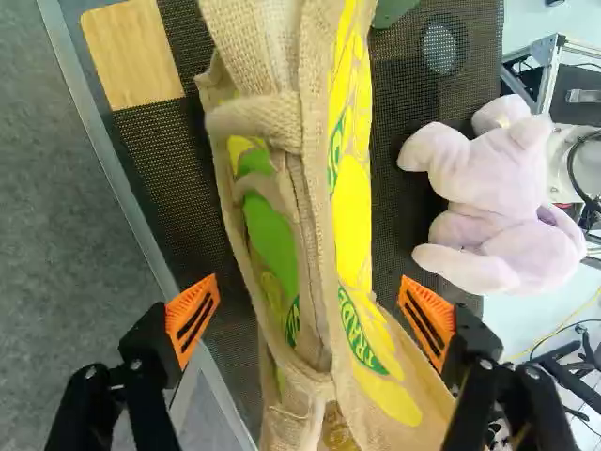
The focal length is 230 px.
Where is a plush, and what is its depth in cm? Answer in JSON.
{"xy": [501, 240], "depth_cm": 31.8}
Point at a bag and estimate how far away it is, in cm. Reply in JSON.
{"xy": [349, 384], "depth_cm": 13.8}
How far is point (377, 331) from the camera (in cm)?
26.3
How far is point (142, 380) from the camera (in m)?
0.098
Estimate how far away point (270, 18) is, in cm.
8.3
